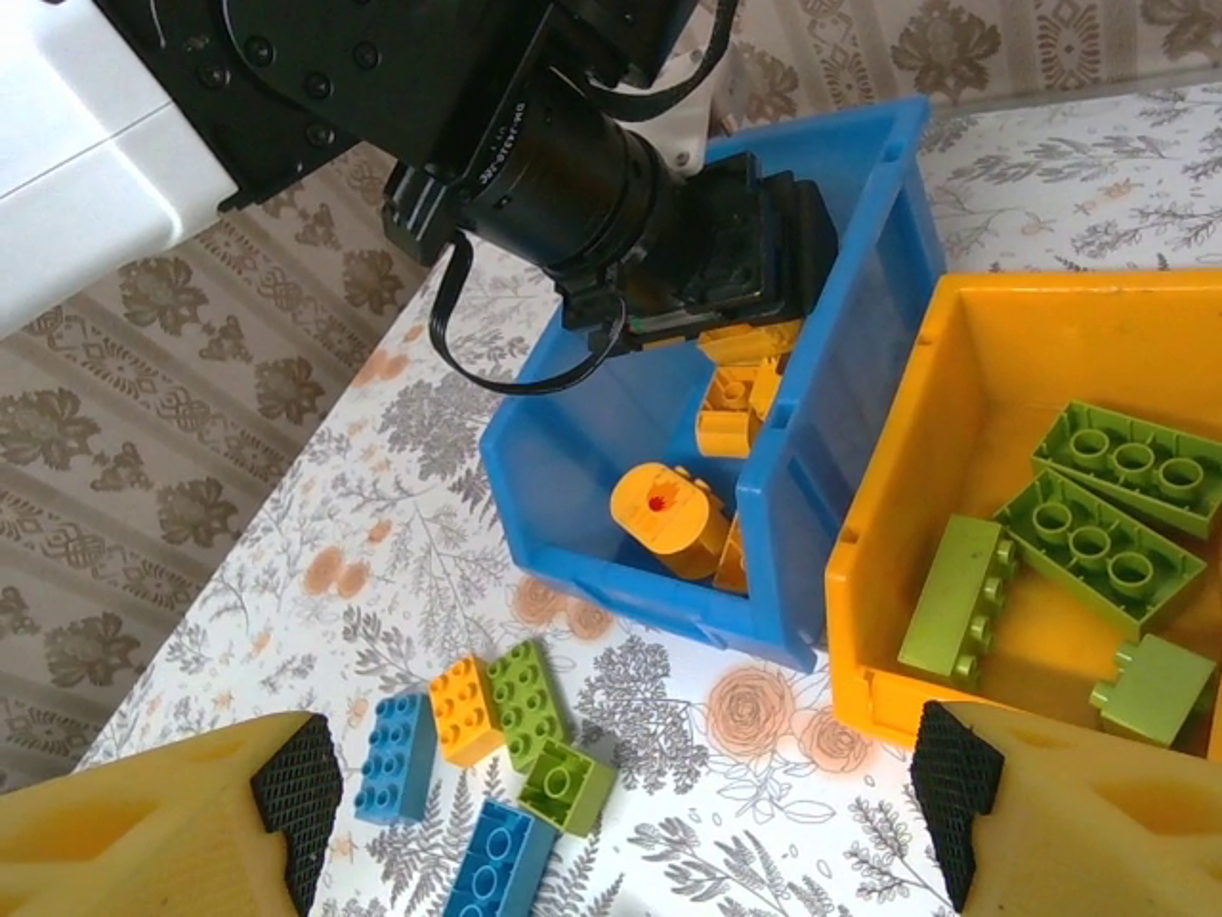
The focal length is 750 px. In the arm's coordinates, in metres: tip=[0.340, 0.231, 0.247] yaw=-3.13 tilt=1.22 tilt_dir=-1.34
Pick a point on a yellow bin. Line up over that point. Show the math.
Yellow bin: pixel (879, 535)
Going straight down, the gripper lands: below the picture
Error right in the picture ~ 0.017 m
Error up in the picture ~ 0.121 m
Picture right, in the arm's axes = (cos(yaw), sin(yaw)) = (cos(-3.13), sin(-3.13)) = (-1.000, -0.012)
Picture up, in the arm's axes = (-sin(yaw), cos(yaw)) = (0.012, -1.000)
Move = error right * picture right + error up * picture up = 0.017 * (-1.000, -0.012) + 0.121 * (0.012, -1.000) = (-0.016, -0.121) m
New position = tip + move = (0.340, 0.231) + (-0.016, -0.121) = (0.324, 0.110) m
Length of the move = sqrt((-0.016)**2 + (-0.121)**2) = 0.122 m
Lined up before moving (within 0.02 m)? 0.122 >= 0.02, so no
